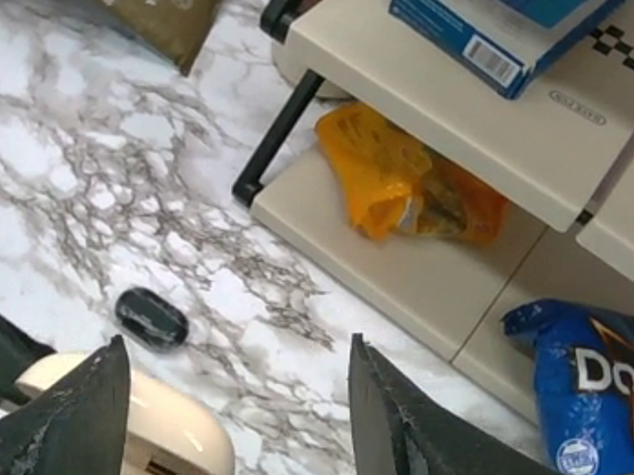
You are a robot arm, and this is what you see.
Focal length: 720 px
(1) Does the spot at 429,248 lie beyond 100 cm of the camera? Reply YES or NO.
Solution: NO
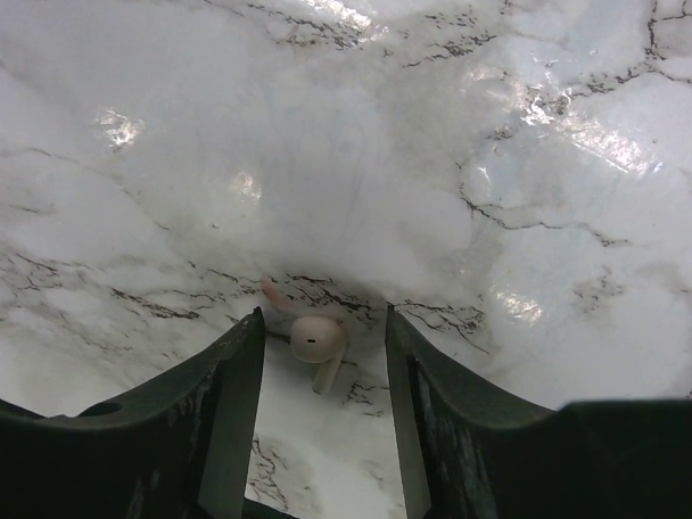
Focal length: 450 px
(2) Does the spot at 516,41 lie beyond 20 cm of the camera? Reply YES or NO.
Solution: NO
